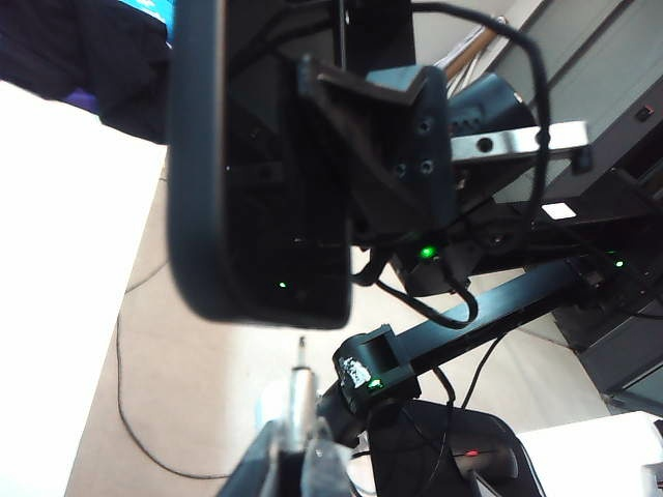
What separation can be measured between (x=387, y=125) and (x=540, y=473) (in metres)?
0.663

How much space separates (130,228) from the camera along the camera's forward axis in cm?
58.0

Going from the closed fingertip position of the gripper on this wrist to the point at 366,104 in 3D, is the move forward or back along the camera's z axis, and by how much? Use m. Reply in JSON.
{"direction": "forward", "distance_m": 0.048}

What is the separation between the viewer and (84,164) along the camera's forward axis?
24.20 inches

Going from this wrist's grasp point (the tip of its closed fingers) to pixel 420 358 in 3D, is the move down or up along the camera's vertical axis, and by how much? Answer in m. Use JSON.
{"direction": "down", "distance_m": 0.072}

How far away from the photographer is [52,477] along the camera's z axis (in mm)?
356

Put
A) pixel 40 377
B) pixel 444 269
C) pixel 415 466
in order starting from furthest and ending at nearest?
pixel 415 466, pixel 40 377, pixel 444 269

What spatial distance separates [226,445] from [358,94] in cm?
132.7

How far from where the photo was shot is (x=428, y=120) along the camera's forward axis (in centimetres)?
17.3

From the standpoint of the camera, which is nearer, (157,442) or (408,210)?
(408,210)

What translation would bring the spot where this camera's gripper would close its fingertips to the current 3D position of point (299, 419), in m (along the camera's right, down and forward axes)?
(0.002, -0.005, -0.005)

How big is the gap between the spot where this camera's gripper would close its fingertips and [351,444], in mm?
437

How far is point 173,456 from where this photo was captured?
118.1cm

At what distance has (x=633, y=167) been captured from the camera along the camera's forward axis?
117.55 inches

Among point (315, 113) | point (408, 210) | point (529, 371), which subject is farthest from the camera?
point (529, 371)

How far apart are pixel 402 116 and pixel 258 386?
142.1cm

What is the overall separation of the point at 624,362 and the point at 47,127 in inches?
123.23

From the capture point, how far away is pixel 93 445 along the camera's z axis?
1093 mm

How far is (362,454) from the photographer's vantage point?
1.726 ft

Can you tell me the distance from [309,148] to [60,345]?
0.413 metres

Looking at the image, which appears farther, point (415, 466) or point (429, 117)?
point (415, 466)

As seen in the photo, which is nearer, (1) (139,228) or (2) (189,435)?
(1) (139,228)

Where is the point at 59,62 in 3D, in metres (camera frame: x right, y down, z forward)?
(-0.398, -0.266, 0.669)

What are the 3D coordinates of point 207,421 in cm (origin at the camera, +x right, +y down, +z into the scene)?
(-36.5, 47.5, 130.0)

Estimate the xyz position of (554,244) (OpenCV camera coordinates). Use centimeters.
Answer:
(17.9, -0.4, 39.5)

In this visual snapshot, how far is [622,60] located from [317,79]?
3.949 meters

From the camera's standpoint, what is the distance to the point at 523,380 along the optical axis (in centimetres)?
239.5
